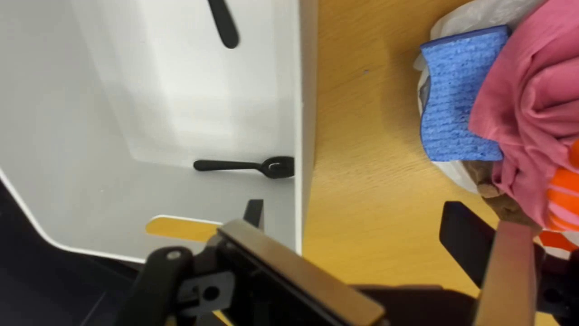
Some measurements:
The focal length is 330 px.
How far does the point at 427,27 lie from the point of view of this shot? 316 mm.
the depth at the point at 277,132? 418 mm.
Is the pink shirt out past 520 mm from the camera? No.
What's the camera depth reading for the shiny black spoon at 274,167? 444 mm.
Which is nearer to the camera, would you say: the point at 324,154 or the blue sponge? The blue sponge.
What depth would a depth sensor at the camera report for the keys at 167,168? I don't see the keys anywhere in the frame.
